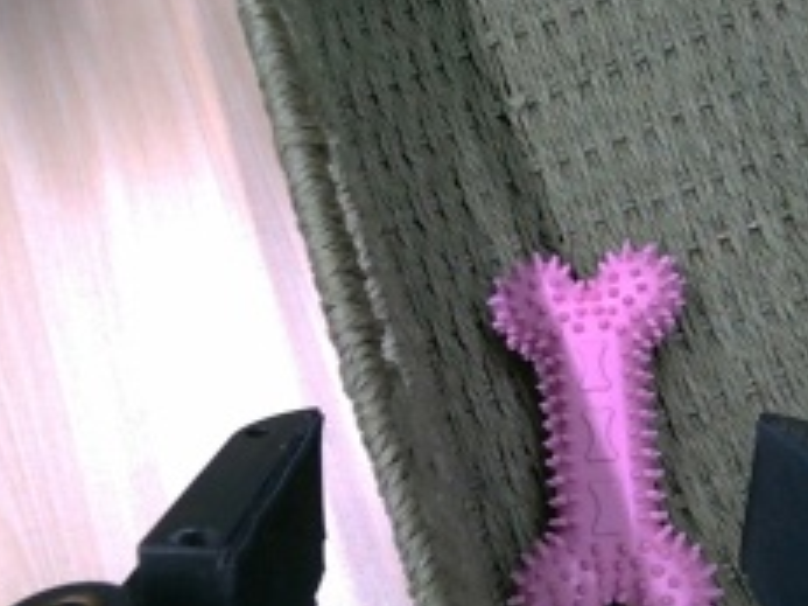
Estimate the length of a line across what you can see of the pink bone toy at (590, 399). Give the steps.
Physical size ≈ 9.5 cm
Edges: (577, 276), (614, 604)
Size in pixels = √((614 - 577)² + (604 - 276)²) = 330 px
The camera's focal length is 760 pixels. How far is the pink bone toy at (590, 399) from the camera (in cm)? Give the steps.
Depth = focal length × physical size / size in pixels = 760 × 9.5 / 330 = 21.9 cm
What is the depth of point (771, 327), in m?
0.245
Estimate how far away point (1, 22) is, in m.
0.325
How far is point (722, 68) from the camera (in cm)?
26.4
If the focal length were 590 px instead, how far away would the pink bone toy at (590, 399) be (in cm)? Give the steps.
Depth = focal length × physical size / size in pixels = 590 × 9.5 / 330 = 17.0 cm
